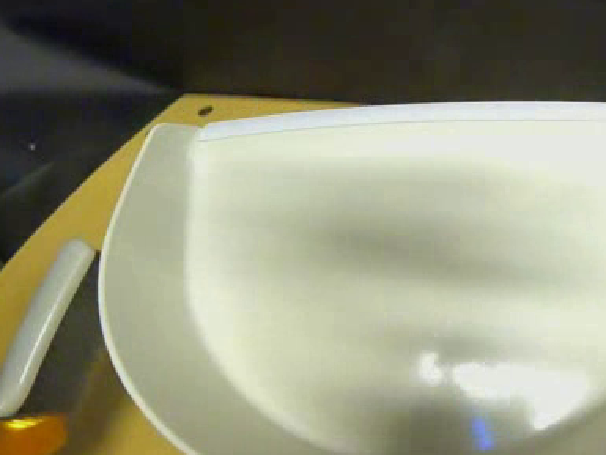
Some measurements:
Report the depth value at the dustpan near (435, 288). I need it in centimetres. Tell me briefly. Estimated at 15.9 cm.
how far the point at (225, 22) from the dustpan near (435, 288)
I need it in centimetres. Tell me briefly. Around 60.4 cm, point to point.
distance camera the point at (16, 148)
I need it in centimetres. Tell me briefly. Close to 82.8 cm.
the depth at the point at (290, 326)? I need it in centimetres. Tell me briefly. The depth is 17.1 cm.
Which lies at the greater depth: the point at (430, 403) or the point at (225, 22)? Tell me briefly. The point at (225, 22) is more distant.
What's the distance to the point at (164, 207) from the camera position? I need it in centimetres. Tell me briefly. About 19.0 cm from the camera.
